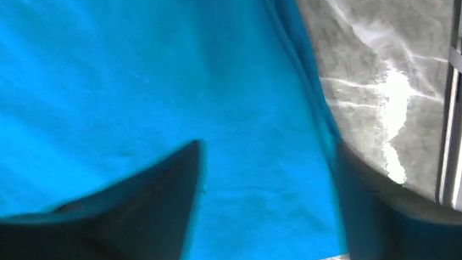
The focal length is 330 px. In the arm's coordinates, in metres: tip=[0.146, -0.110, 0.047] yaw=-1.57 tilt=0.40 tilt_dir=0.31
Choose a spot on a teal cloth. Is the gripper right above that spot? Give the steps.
Teal cloth: at (153, 33)
Spot straight below the gripper: (275, 117)
Gap right in the image ≈ -0.058 m
Gap up in the image ≈ 0.043 m
Image right, in the arm's axes = (cos(yaw), sin(yaw)) = (cos(-1.57), sin(-1.57)) = (0.001, -1.000)
Image up, in the arm's axes = (-sin(yaw), cos(yaw)) = (1.000, 0.001)
Move = gap right * image right + gap up * image up = -0.058 * (0.001, -1.000) + 0.043 * (1.000, 0.001) = (0.043, 0.058) m
Target = tip + move = (0.146, -0.110) + (0.043, 0.058) = (0.189, -0.052) m
Length of the move = sqrt(0.043^2 + 0.058^2) = 0.072 m
Lined up (within 0.02 m)? 0.072 >= 0.02, so no
